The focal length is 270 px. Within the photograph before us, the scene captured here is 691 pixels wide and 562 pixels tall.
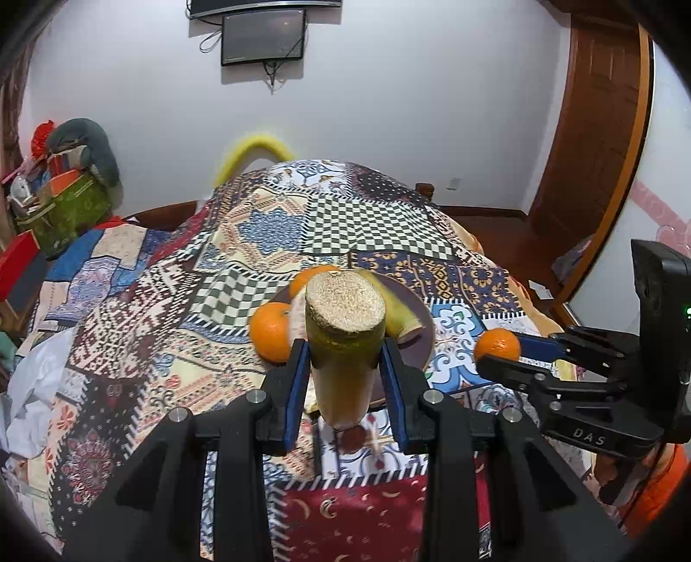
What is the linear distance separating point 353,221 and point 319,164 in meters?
0.224

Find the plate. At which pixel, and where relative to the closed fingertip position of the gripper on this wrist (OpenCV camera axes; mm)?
[426,329], offset (88, 21, 152)

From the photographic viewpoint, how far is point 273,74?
3.231 feet

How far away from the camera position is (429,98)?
1220 mm

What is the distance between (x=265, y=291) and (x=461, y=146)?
5.482 ft

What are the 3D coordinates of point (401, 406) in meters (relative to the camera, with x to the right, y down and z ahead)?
(0.017, 0.040, 0.076)

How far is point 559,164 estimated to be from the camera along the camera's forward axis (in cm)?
140.5

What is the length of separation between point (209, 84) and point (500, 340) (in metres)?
1.485

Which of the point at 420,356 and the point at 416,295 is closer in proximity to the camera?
the point at 420,356

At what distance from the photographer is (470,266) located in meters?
0.407

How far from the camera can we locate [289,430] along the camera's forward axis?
6.9 cm

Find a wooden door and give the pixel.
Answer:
(605,130)

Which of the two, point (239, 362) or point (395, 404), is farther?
point (239, 362)

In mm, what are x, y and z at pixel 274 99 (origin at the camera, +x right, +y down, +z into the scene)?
(-364, -900, 1079)

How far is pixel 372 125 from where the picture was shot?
1293 mm

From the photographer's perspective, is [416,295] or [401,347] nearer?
[401,347]

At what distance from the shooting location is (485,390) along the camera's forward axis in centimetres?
23.4

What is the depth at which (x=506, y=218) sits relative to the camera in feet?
6.363

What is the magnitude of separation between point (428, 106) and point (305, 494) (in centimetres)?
167.8
